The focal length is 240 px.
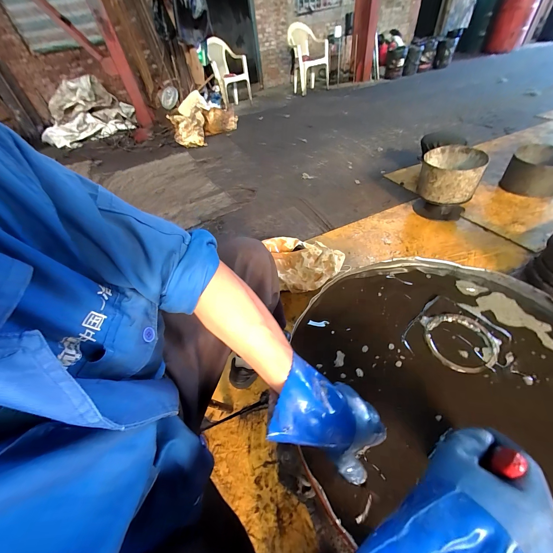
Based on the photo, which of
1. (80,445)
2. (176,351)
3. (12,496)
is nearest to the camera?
(12,496)

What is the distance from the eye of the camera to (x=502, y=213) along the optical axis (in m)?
1.33

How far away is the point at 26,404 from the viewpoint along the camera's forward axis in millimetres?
152

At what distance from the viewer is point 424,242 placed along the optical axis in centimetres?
125.2

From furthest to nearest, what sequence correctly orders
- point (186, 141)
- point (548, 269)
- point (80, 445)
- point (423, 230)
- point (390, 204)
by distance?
1. point (186, 141)
2. point (390, 204)
3. point (423, 230)
4. point (548, 269)
5. point (80, 445)

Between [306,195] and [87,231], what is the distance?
160.3 cm

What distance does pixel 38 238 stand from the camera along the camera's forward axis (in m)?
0.20

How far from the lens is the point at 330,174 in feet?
6.02

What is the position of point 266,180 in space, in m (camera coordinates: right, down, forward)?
(-0.074, -0.725, 1.821)

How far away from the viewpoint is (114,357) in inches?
9.51

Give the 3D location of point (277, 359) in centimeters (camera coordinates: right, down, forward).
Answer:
(0.1, 11.0, 32.0)

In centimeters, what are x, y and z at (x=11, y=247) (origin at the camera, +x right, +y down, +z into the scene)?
(-19.9, -2.2, 18.1)

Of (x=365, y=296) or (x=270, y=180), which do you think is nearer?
(x=365, y=296)

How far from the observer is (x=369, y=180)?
170.8cm

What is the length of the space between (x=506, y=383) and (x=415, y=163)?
182.6cm

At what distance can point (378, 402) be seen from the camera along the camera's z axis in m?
0.41

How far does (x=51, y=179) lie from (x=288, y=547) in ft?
2.81

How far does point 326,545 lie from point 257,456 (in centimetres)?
24.4

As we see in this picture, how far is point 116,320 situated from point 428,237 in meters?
1.42

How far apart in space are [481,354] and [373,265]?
0.911 feet

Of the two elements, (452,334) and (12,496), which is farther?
(452,334)

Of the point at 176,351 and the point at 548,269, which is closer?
the point at 176,351

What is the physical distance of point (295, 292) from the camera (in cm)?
108.8
